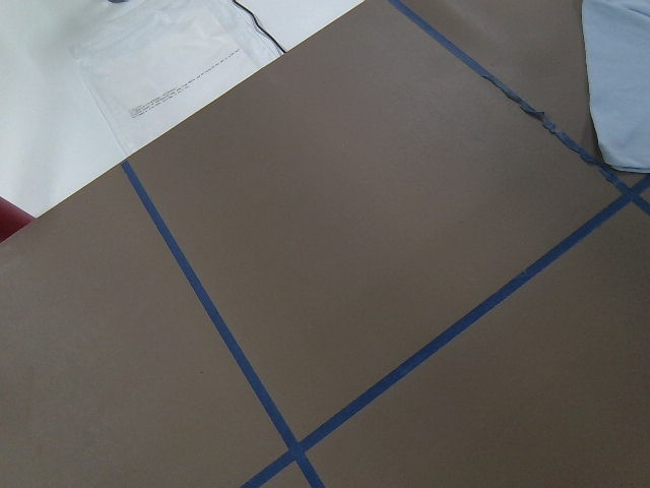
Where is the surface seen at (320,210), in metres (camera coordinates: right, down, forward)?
(-0.006, -0.039, 0.514)

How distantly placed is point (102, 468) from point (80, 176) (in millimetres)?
457

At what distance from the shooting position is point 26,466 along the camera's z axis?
45.9 centimetres

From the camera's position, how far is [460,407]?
1.365ft

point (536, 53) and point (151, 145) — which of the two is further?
point (151, 145)

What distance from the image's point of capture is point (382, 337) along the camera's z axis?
1.479 feet

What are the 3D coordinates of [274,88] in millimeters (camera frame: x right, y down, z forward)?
(-64, -198, 592)

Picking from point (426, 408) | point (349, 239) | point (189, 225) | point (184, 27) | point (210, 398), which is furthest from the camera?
point (184, 27)

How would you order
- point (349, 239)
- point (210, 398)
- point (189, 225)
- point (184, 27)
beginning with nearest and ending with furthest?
point (210, 398) → point (349, 239) → point (189, 225) → point (184, 27)

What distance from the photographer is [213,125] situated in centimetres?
58.6

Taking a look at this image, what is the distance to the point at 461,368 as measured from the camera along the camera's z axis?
428mm

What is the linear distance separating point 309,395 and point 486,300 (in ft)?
0.62

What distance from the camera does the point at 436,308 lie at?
45.3 cm

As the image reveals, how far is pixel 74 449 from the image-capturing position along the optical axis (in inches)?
18.04

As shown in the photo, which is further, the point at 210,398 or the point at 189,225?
the point at 189,225

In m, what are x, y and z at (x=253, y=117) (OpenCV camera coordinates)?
(-0.088, -0.159, 0.580)

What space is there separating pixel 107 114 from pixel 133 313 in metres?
0.42

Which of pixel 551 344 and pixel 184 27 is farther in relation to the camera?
pixel 184 27

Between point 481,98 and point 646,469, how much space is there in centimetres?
38.9

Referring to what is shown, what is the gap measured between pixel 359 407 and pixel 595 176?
0.33 metres

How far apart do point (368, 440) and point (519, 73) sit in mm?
429

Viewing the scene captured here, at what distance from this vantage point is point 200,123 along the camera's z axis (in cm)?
59.1

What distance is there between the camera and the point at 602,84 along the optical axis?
513 millimetres
